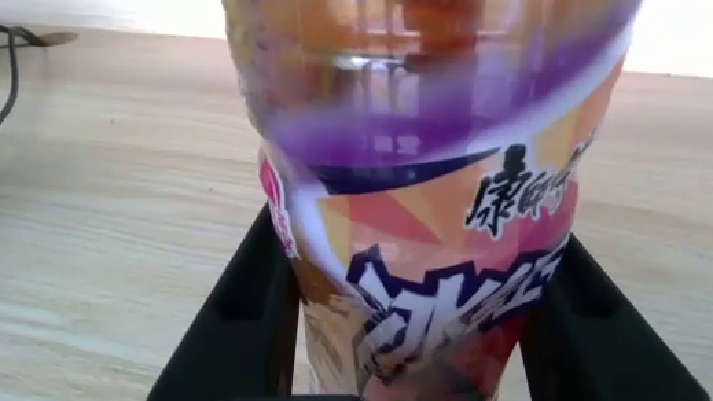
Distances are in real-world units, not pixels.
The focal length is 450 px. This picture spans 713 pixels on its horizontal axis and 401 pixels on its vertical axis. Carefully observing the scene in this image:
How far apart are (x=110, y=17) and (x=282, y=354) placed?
56.5 cm

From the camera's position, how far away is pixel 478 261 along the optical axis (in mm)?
73

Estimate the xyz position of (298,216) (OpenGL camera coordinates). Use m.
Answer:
(-0.010, -0.003, -0.077)

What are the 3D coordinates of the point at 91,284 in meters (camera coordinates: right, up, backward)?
(-0.137, -0.044, -0.237)

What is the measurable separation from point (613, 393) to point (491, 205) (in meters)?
0.032

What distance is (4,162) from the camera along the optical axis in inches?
12.84

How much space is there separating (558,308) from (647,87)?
39.3 cm

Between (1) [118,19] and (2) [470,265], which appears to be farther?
(1) [118,19]

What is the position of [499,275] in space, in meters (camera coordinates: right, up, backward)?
(0.024, -0.013, -0.076)

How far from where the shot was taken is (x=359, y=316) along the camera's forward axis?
3.22 inches

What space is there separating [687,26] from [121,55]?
1.739 ft

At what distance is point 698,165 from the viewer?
30.2 cm

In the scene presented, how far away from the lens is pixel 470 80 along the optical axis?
5.8 cm

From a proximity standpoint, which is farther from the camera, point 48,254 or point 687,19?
point 687,19

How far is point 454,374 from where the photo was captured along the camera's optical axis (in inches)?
3.45

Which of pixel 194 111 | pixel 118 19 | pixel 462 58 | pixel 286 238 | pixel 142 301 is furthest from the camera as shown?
pixel 118 19

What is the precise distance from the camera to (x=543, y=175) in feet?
0.222

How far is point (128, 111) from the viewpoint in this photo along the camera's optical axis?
37.7 cm

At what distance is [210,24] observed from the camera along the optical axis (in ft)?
1.631

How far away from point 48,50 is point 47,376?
41.6 cm

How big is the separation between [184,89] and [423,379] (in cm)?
38.2

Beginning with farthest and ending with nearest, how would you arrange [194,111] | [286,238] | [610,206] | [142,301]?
[194,111] > [610,206] > [142,301] > [286,238]

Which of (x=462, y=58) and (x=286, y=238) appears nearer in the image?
(x=462, y=58)
